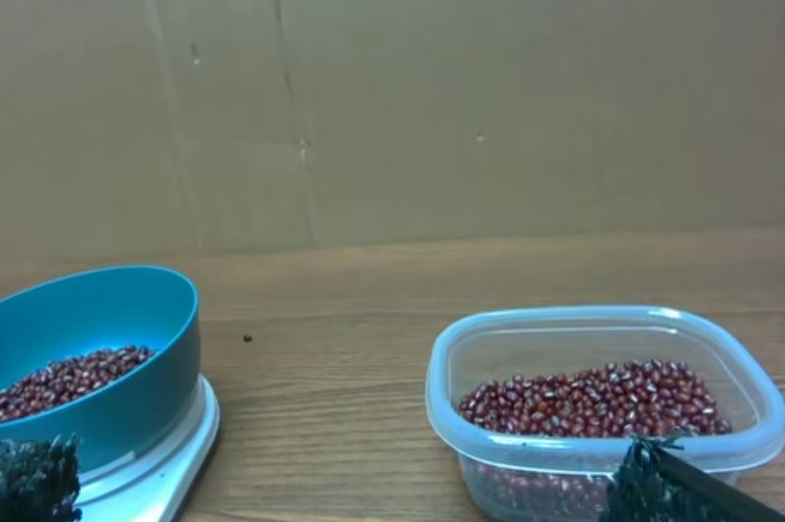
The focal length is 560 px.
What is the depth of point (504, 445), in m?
0.24
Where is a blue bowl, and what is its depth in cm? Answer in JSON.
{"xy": [105, 308], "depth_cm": 40.2}
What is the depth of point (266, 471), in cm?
34.5
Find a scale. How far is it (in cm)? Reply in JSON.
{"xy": [136, 490], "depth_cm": 31.2}
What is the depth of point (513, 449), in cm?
24.4
